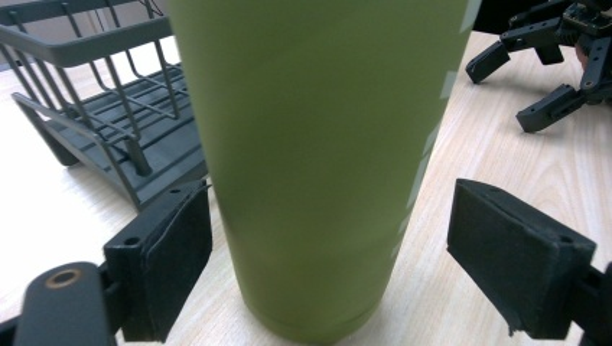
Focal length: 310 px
Question: From the camera's point of view, is the surface at 531,284 or the surface at 195,254 farther away?
Answer: surface at 195,254

Question: Pick the nearer of the surface at 111,111 and the surface at 233,281.
Answer: surface at 233,281

Question: please estimate depth for the surface at 208,118
Report lengths in cm. Leave out the unit.
Answer: 7.5

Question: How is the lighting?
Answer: Bright, washed out at left

Question: Depth to the bottle at 318,160, please. Report lengths in cm. Leave out the unit.
Answer: 6.8

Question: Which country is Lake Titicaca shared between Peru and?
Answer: Bolivia

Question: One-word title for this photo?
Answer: Gripper

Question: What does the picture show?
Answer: A tall green cylindrical object stands between two black gripper fingers on a light wood-grain surface, with a dark wire rack and another black mechanical device behind it.

